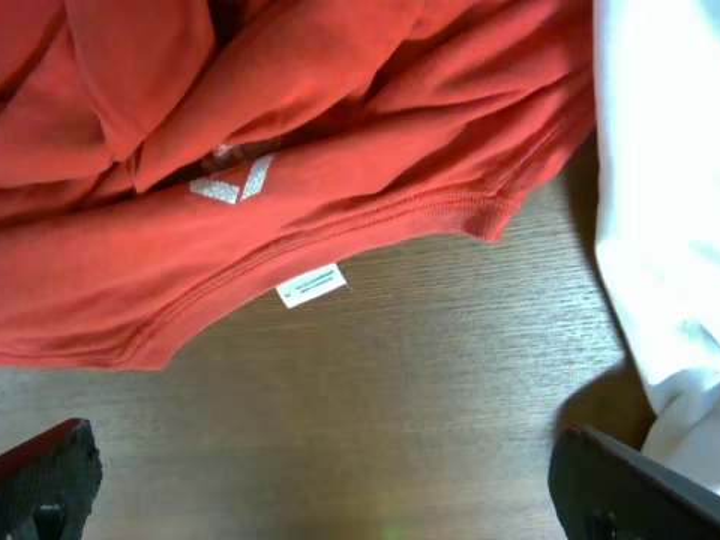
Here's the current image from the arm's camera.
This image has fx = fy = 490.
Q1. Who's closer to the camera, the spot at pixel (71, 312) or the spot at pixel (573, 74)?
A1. the spot at pixel (573, 74)

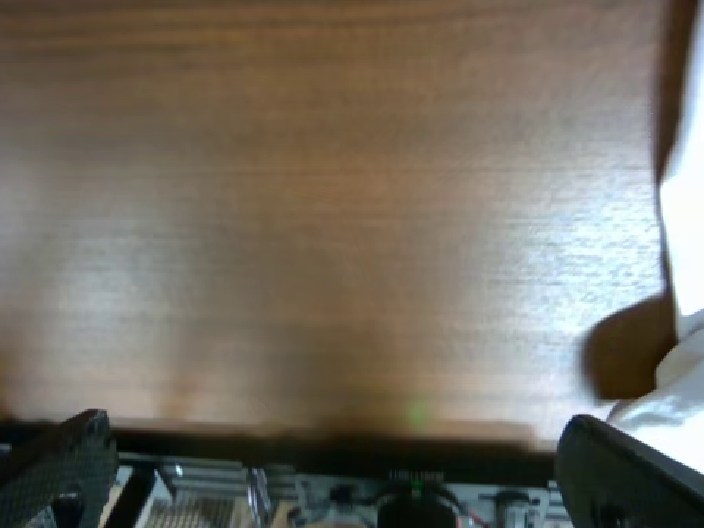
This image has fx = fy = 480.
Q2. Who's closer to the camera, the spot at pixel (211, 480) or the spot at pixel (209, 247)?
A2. the spot at pixel (209, 247)

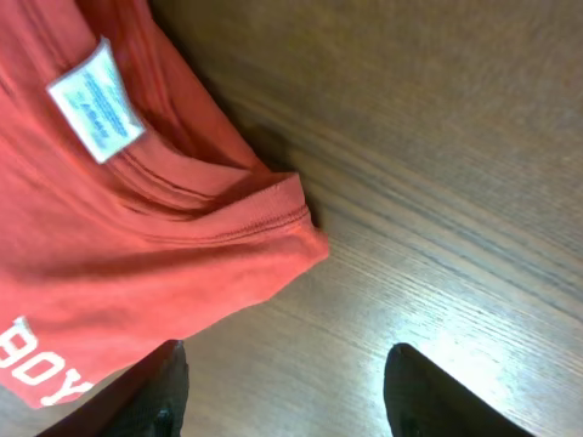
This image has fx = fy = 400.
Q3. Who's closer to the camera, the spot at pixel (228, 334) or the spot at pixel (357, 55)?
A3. the spot at pixel (357, 55)

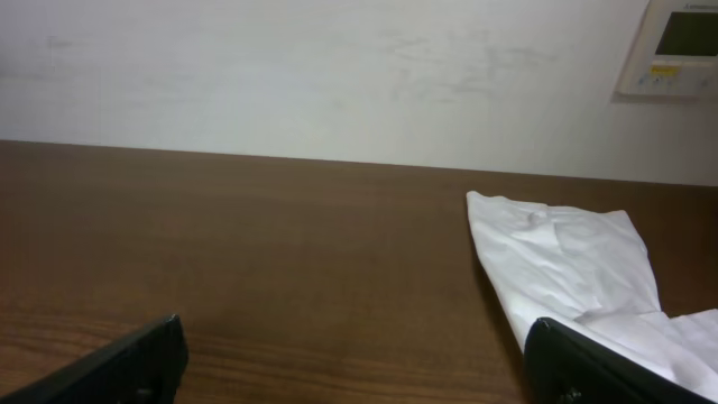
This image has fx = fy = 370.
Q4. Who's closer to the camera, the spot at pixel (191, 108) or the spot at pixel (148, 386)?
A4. the spot at pixel (148, 386)

